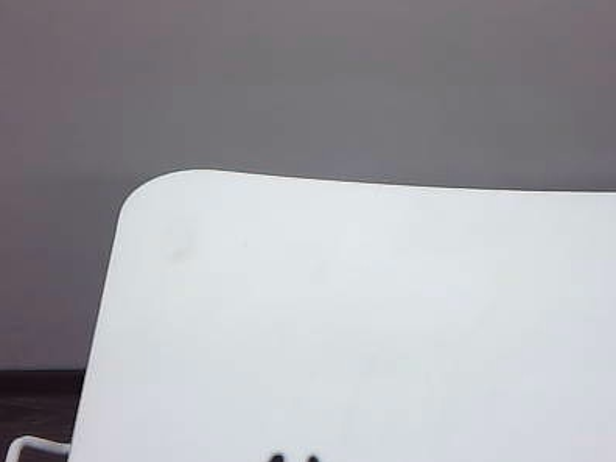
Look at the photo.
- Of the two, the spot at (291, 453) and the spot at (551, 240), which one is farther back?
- the spot at (551, 240)
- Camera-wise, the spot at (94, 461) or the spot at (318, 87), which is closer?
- the spot at (94, 461)
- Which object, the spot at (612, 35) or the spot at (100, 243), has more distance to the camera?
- the spot at (100, 243)
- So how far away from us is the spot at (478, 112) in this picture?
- 0.848 metres
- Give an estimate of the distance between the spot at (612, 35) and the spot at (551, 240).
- 0.442 metres
